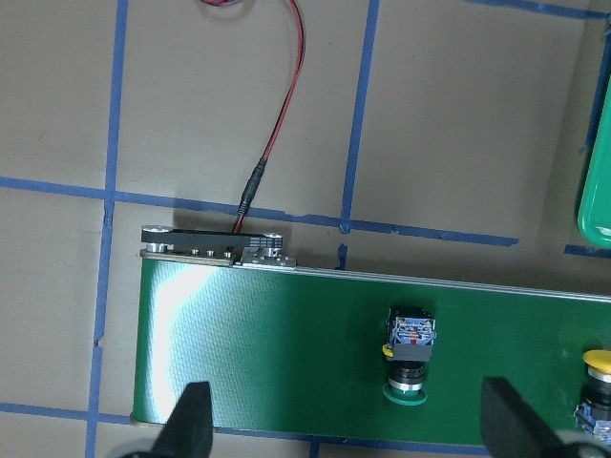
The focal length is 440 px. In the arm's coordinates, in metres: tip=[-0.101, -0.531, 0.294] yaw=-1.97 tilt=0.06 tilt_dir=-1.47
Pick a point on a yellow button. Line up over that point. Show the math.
Yellow button: at (597, 358)
Going straight down, the gripper lands at: (310, 274)
Error right in the picture ≈ 0.260 m
Error up in the picture ≈ -0.084 m
Picture right, in the arm's axes = (cos(yaw), sin(yaw)) = (cos(-1.97), sin(-1.97)) = (-0.389, -0.921)
Picture up, in the arm's axes = (-sin(yaw), cos(yaw)) = (0.921, -0.389)
Move = error right * picture right + error up * picture up = 0.260 * (-0.389, -0.921) + (-0.084) * (0.921, -0.389) = (-0.179, -0.207) m
New position = tip + move = (-0.101, -0.531) + (-0.179, -0.207) = (-0.280, -0.738) m
Distance to move = sqrt((-0.179)^2 + (-0.207)^2) = 0.274 m
Lined up before the move (within 0.02 m)? 0.274 >= 0.02, so no
